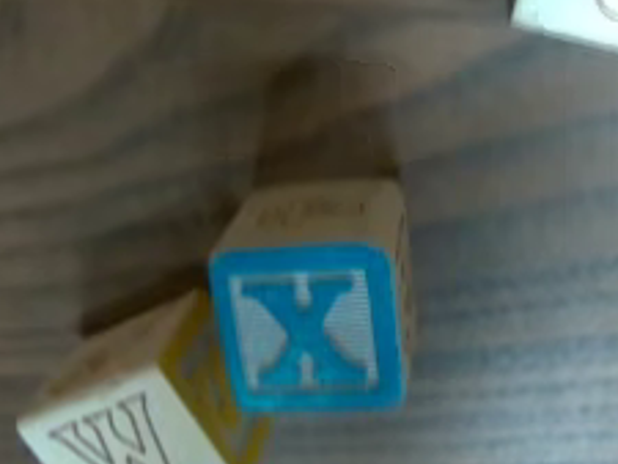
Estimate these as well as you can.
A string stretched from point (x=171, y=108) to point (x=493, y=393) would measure 9 cm.
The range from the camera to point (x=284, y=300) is 15 cm.
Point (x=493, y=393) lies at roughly 18 cm from the camera.
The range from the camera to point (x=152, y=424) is 16 cm.
